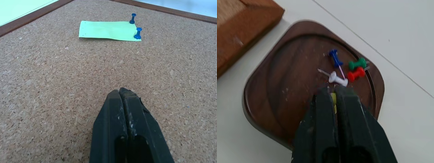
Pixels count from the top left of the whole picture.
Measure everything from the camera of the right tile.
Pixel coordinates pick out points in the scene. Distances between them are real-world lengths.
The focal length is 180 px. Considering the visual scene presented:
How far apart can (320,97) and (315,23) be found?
0.289 feet

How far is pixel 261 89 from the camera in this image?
0.344 feet

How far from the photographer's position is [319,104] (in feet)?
0.24

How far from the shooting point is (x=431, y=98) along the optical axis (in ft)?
0.69

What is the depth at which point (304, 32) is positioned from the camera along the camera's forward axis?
138mm

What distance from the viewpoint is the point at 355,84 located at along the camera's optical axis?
0.489 feet

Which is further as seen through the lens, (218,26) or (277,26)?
(277,26)

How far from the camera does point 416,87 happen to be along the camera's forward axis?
20.5 centimetres

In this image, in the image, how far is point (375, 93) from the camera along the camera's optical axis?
0.15m

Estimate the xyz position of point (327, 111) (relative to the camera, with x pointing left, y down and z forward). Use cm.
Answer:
(-0.1, 1.2, 6.9)

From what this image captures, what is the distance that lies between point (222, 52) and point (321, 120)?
0.07 m

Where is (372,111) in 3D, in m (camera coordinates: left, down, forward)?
(-0.037, 0.024, 0.147)

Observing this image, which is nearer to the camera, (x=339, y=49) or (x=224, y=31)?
(x=224, y=31)

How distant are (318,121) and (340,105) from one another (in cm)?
1.5

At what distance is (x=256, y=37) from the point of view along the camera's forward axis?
116mm

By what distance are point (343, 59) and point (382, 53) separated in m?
0.07

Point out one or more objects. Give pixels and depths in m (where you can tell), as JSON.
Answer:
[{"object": "dark brown tray", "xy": [285, 96], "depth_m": 0.112}, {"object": "yellow pushpin", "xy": [334, 98]}]

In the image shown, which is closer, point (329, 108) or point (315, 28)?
point (329, 108)
